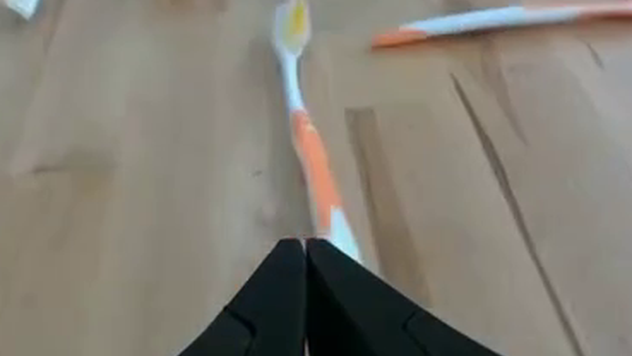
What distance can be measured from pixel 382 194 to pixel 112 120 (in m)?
0.11

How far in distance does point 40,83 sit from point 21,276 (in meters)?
0.10

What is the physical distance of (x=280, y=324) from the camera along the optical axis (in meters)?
0.07

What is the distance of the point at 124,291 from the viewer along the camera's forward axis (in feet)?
0.54

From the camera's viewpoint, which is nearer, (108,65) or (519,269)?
(519,269)

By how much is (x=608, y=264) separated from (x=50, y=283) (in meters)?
0.17

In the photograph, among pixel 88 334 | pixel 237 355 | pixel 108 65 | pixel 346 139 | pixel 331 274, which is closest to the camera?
pixel 237 355

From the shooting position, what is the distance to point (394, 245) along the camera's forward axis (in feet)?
0.57

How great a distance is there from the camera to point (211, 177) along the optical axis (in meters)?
0.20

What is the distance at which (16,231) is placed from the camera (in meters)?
0.18

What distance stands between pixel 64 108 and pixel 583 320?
200mm

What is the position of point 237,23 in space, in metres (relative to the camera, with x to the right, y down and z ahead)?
(-0.037, -0.072, 0.256)

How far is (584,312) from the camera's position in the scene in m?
0.16

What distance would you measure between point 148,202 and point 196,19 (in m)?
0.11

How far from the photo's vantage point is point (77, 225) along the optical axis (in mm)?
183

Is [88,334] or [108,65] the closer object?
[88,334]

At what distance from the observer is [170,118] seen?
0.709 ft

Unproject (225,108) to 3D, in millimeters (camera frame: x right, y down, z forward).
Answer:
(-36, -28, 218)

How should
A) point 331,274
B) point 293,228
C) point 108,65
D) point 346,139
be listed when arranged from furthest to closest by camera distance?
point 108,65 → point 346,139 → point 293,228 → point 331,274

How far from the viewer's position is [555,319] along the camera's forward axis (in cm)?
15.5

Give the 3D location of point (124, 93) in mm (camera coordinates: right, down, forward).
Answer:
(-81, -36, 228)

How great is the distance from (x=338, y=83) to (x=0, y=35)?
17.6 cm

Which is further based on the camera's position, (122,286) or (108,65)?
(108,65)
